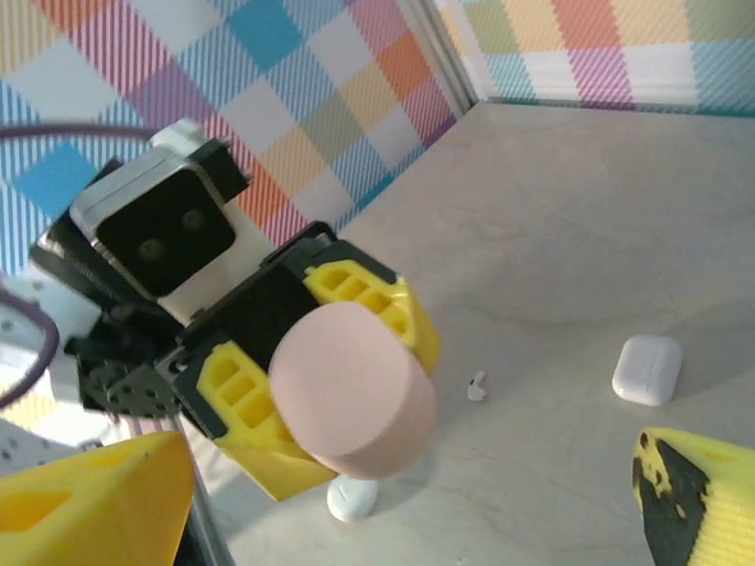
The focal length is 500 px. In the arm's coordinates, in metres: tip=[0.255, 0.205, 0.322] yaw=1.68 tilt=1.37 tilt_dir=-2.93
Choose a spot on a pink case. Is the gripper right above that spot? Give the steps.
Pink case: at (351, 391)
Spot straight below the gripper: below the picture
Gap right in the picture ≈ -0.026 m
Gap up in the picture ≈ 0.035 m
Picture right, in the arm's axes = (cos(yaw), sin(yaw)) = (cos(1.68), sin(1.68)) = (-0.109, 0.994)
Picture up, in the arm's axes = (-sin(yaw), cos(yaw)) = (-0.994, -0.109)
Move = gap right · picture right + gap up · picture up = -0.026 · (-0.109, 0.994) + 0.035 · (-0.994, -0.109) = (-0.032, -0.030) m
Target = tip + move = (0.255, 0.205) + (-0.032, -0.030) = (0.223, 0.175) m
Length of the move = √((-0.032)² + (-0.030)²) = 0.044 m
Lined up (within 0.02 m)? 0.044 ≥ 0.02, so no
